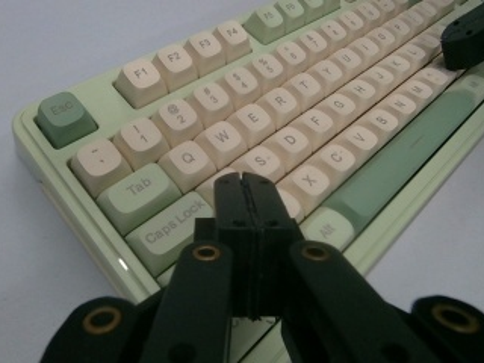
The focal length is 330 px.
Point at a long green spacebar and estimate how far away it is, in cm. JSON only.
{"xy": [353, 204], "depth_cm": 13.1}
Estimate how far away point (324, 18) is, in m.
0.204
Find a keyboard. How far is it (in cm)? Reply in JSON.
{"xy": [306, 96], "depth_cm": 16.1}
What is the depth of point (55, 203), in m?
0.142
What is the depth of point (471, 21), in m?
0.182
